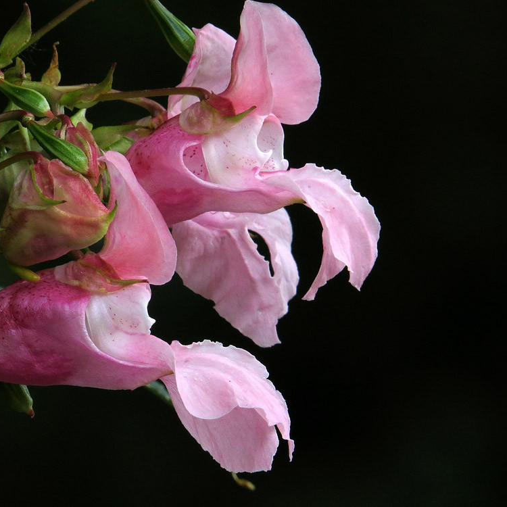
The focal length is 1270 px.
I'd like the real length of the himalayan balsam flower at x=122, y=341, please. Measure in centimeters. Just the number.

3.6

